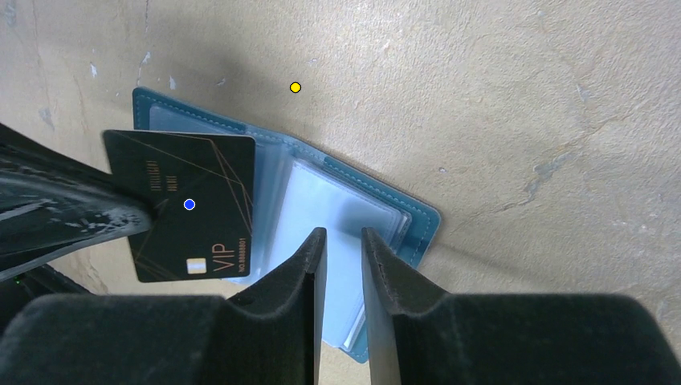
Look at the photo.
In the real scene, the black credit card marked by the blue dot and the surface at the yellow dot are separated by 3 inches, point to point.
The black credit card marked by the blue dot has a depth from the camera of 6 inches.
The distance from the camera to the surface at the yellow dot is 6 inches.
